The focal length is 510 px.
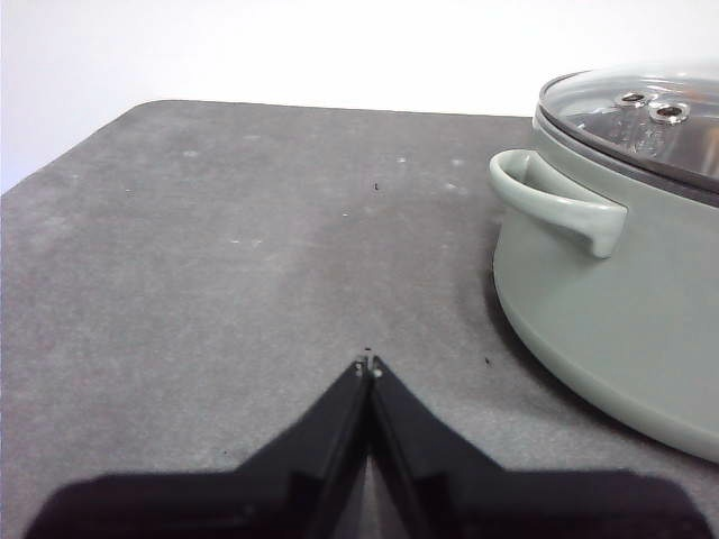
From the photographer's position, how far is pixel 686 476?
0.804 feet

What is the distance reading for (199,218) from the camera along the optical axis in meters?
0.45

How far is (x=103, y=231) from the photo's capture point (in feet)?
1.40

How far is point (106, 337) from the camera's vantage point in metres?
0.32

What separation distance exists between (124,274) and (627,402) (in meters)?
0.33

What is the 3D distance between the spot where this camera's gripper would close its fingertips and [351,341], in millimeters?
190

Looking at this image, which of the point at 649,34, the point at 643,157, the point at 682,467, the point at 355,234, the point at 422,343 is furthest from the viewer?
the point at 649,34

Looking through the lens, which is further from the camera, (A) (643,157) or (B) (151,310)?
(B) (151,310)

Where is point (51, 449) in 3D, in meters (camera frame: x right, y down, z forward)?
(-0.155, 0.088, 0.250)

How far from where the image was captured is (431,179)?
1.779 ft

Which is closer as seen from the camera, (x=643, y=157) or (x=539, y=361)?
(x=643, y=157)

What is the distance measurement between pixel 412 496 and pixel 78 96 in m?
0.85

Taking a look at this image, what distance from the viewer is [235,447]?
0.25m

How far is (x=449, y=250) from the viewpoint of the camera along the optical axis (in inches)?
16.41

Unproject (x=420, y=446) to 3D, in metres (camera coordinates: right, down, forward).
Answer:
(0.009, 0.029, 0.085)

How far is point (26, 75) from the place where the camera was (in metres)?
0.73

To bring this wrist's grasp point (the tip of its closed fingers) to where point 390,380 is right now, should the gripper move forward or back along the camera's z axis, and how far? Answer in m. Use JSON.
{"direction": "back", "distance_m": 0.020}

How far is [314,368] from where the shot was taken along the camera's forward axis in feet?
0.98

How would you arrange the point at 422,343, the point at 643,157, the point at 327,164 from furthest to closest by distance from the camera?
the point at 327,164, the point at 422,343, the point at 643,157

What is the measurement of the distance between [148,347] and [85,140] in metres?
0.42

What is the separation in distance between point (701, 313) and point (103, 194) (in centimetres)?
48.6

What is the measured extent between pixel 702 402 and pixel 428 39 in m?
0.63

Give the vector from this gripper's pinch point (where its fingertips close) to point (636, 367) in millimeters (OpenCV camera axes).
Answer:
(121, 17, 98)

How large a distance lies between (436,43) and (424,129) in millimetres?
139

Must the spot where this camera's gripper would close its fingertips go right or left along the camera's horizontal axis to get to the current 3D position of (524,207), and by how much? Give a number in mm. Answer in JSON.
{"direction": "right", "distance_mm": 69}

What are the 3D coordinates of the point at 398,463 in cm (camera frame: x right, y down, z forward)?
(0.5, 3.1, 8.3)

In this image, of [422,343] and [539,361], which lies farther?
[422,343]
